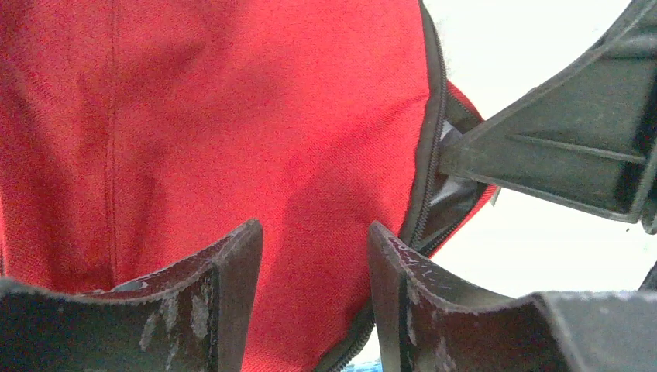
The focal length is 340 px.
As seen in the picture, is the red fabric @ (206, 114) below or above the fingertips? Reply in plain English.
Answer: In the picture, the red fabric @ (206, 114) is above the fingertips.
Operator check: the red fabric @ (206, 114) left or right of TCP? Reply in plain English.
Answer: For alignment with the red fabric @ (206, 114), the direction of travel is left.
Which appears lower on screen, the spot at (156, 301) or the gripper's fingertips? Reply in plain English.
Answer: In the image, the spot at (156, 301) appears lower than the gripper's fingertips.
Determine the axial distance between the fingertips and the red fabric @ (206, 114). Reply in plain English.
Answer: The approach-axis offset between the TCP and the red fabric @ (206, 114) is 6.9 centimetres.
